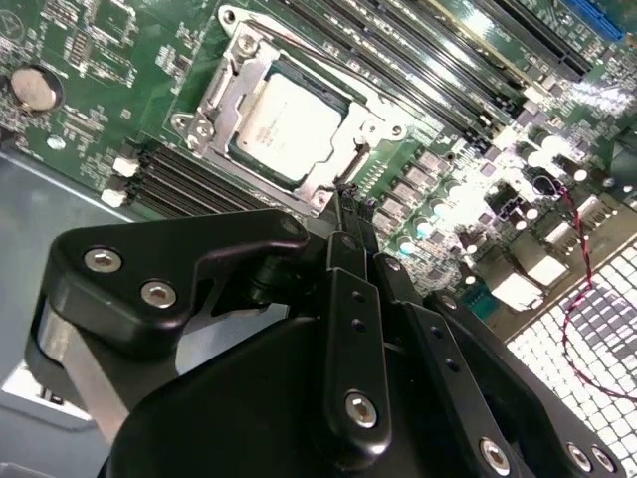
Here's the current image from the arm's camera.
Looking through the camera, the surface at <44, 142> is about twenty-one centimetres away.
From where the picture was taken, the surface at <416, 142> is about twenty centimetres away.
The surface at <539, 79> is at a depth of eighteen centimetres.
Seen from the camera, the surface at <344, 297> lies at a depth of nine centimetres.
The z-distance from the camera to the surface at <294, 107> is nineteen centimetres.
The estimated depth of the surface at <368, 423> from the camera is six centimetres.
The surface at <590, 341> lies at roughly eighteen centimetres from the camera.
